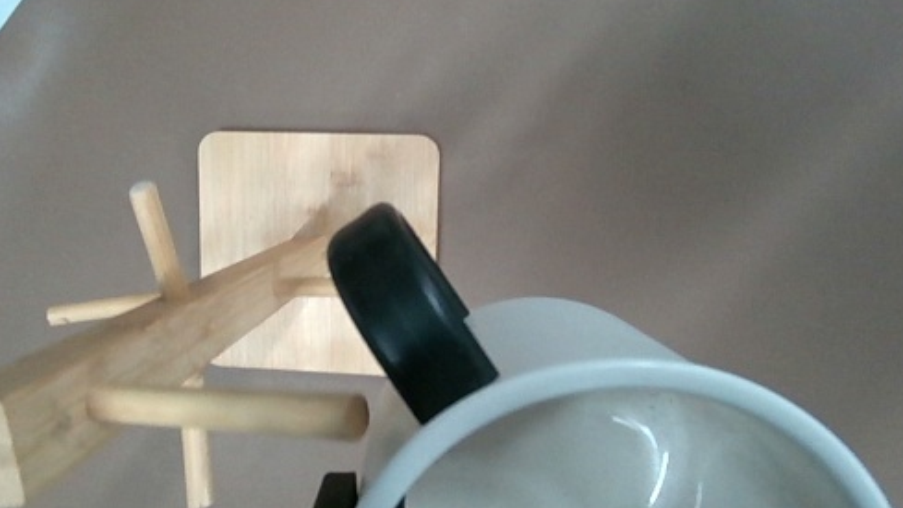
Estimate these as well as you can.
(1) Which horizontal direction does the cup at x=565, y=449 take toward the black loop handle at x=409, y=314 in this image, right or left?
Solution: Left.
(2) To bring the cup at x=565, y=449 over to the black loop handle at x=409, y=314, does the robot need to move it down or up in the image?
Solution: Up.
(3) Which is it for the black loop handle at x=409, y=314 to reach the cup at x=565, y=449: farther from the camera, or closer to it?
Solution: Farther.
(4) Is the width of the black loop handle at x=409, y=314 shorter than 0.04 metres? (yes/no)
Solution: Yes.
